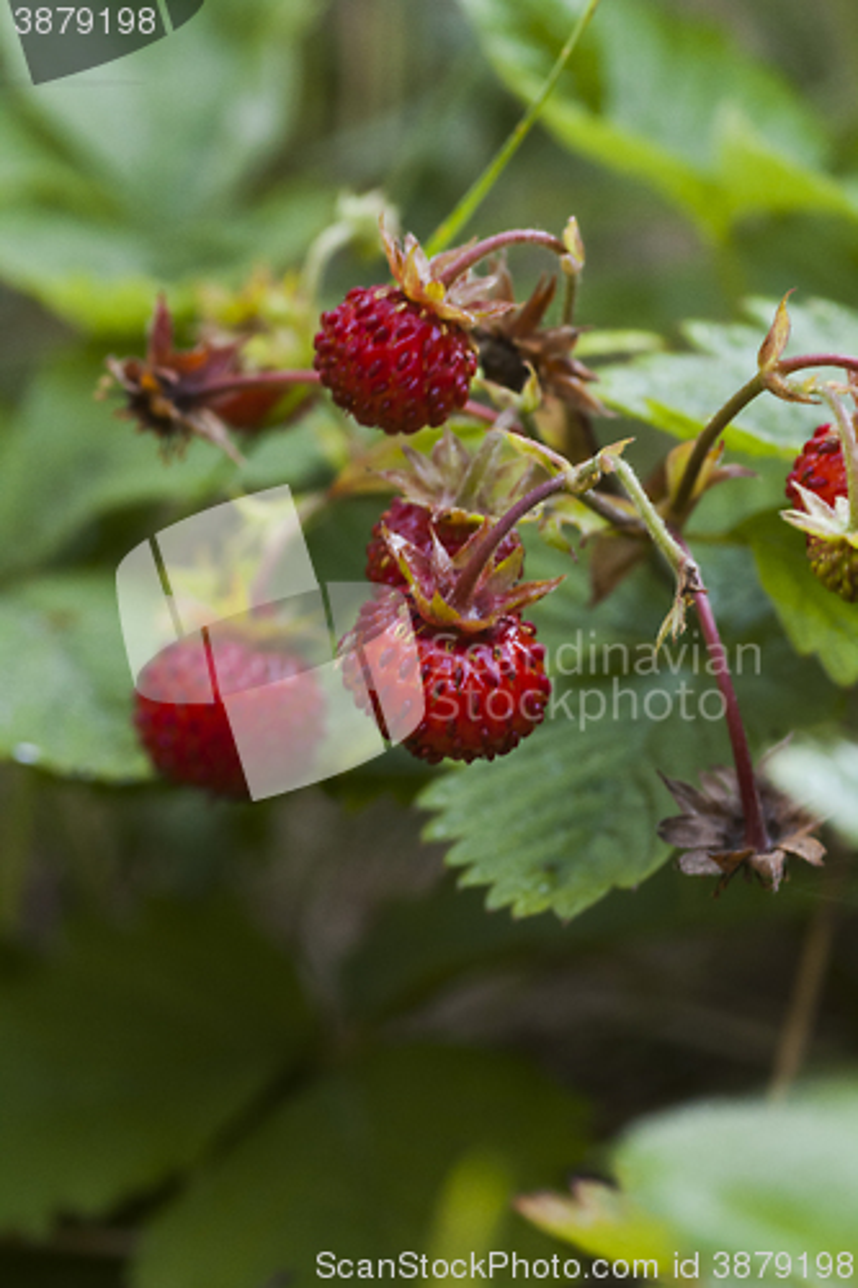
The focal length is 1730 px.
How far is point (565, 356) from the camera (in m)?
0.123
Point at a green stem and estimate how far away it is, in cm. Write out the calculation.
Position in the image: (712, 439)
Opposite edges: (671, 508), (758, 372)
Apparent size = sqrt((758 - 671)^2 + (508 - 372)^2) = 161 px
Physical size ≈ 1.1 cm
Depth = focal length * physical size / apparent size = 1730 * 1.1 / 161 = 11.8 cm
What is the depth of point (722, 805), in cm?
11.4
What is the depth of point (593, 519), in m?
0.119
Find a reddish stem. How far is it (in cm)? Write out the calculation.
Position in the image: (733, 725)
Opposite edges: (676, 534), (763, 853)
Apparent size = sqrt((763 - 676)^2 + (853 - 534)^2) = 331 px
Physical size ≈ 2.1 cm
Depth = focal length * physical size / apparent size = 1730 * 2.1 / 331 = 11.0 cm
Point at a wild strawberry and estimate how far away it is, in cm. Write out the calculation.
Position in the image: (454, 650)
Opposite edges: (439, 544), (459, 758)
Apparent size = sqrt((459 - 439)^2 + (758 - 544)^2) = 215 px
Physical size ≈ 1.4 cm
Depth = focal length * physical size / apparent size = 1730 * 1.4 / 215 = 11.3 cm
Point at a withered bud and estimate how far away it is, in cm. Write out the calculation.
Position in the image: (725, 830)
Opposite edges: (663, 820), (823, 848)
Apparent size = sqrt((823 - 663)^2 + (848 - 820)^2) = 162 px
Physical size ≈ 1.1 cm
Depth = focal length * physical size / apparent size = 1730 * 1.1 / 162 = 11.7 cm
